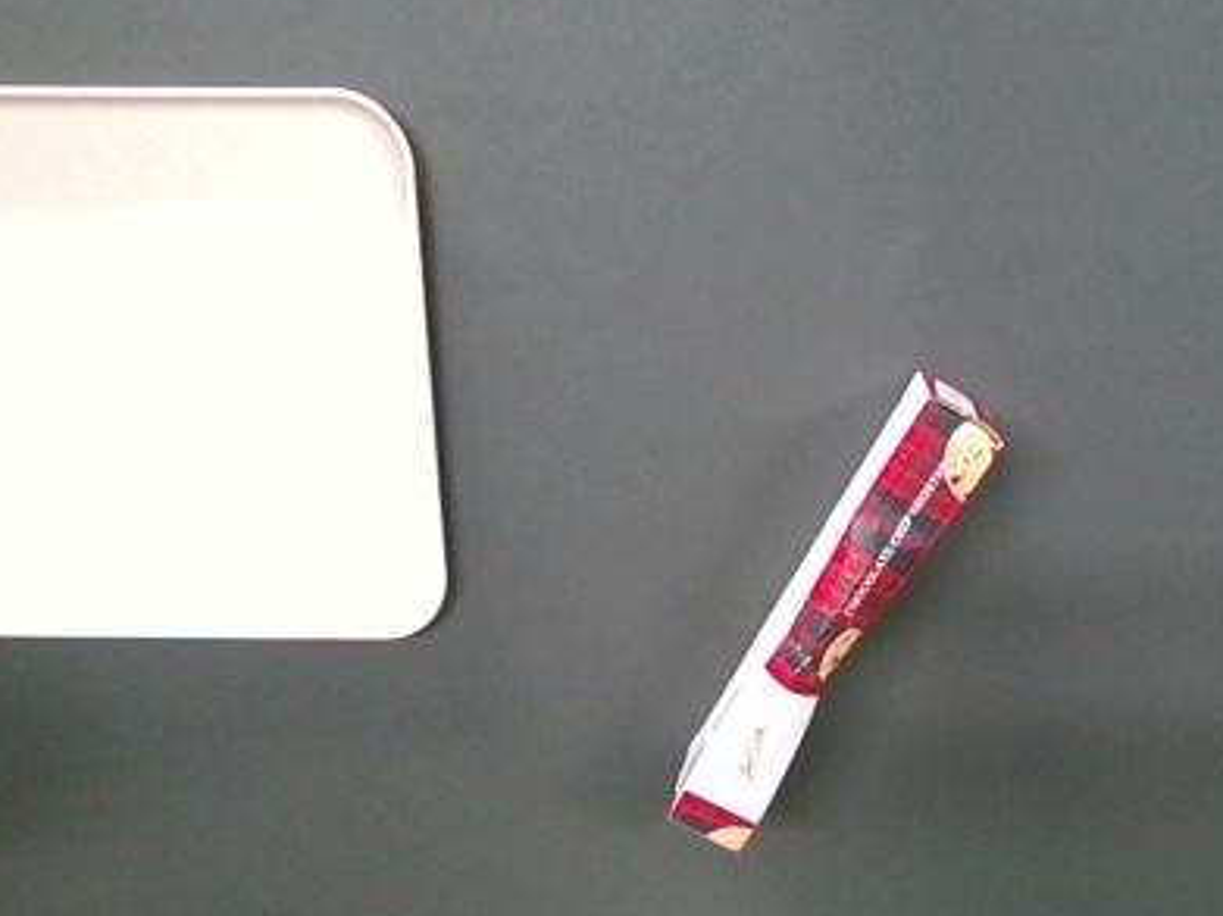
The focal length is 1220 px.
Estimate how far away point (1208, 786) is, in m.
0.653
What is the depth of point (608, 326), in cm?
58.6
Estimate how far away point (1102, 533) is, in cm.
61.5
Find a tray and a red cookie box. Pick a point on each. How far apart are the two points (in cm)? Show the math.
Tray: at (79, 357), depth ≈ 59.2 cm
Red cookie box: at (842, 611), depth ≈ 55.0 cm
Offset across the image ≈ 39.2 cm
Depth offset = 59.2 − 55.0 = 4.2 cm
Straight-line distance = √(offset across the image² + depth offset²) = √(39.2² + 4.2²) = 39.4 cm
